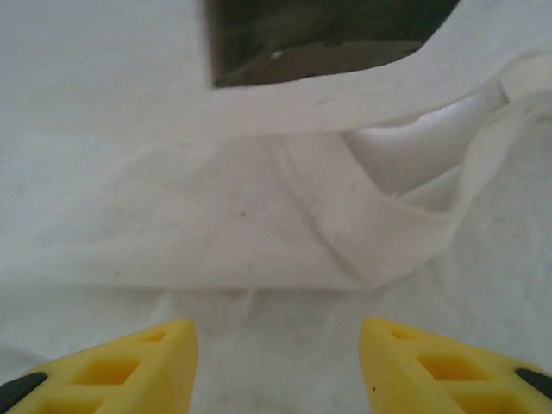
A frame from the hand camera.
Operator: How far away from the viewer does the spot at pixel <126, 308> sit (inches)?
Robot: Estimated at 5.3 in.
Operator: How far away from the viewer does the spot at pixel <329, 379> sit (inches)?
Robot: Estimated at 5.0 in.
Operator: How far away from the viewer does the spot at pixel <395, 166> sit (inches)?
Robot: Estimated at 5.8 in.
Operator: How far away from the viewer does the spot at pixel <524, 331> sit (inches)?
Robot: Estimated at 5.2 in.
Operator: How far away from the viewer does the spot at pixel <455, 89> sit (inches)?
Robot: Estimated at 6.1 in.
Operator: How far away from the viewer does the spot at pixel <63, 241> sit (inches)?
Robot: Estimated at 5.5 in.
